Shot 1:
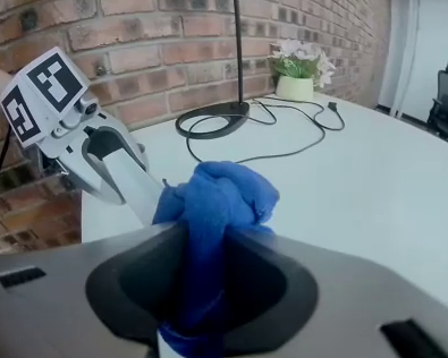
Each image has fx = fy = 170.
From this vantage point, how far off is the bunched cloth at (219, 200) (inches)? 4.3
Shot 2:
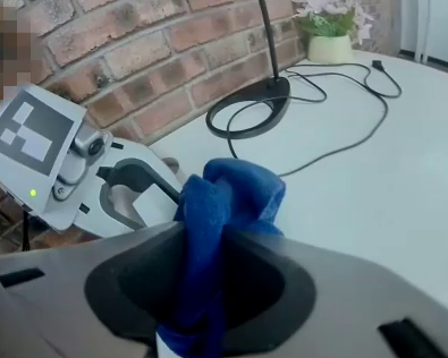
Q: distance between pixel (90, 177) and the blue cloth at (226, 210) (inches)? 4.9
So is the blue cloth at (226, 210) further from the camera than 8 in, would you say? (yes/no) No
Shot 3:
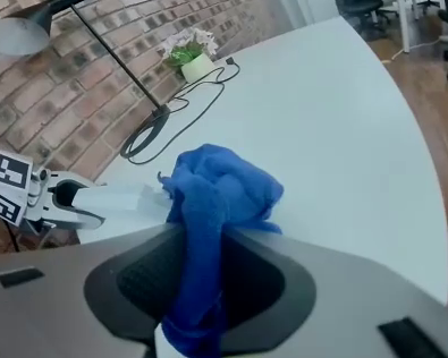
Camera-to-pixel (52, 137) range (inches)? 11.7
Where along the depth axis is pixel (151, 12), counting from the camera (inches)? 16.7
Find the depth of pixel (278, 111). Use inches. 8.8
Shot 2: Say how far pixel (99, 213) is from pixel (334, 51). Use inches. 23.0
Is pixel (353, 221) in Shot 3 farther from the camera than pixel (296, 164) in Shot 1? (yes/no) No
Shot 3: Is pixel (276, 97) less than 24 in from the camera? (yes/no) Yes
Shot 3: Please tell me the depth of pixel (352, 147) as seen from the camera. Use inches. 5.5
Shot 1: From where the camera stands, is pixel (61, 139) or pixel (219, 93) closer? pixel (61, 139)
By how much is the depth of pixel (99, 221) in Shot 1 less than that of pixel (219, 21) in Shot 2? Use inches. 2.2
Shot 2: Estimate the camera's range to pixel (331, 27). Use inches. 11.6
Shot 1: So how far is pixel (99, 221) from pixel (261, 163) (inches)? 9.6
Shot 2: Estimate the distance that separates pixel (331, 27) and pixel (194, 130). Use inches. 17.7
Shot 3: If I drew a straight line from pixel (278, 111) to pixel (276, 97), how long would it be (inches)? 1.6
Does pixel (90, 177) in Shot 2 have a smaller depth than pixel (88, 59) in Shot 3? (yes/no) Yes
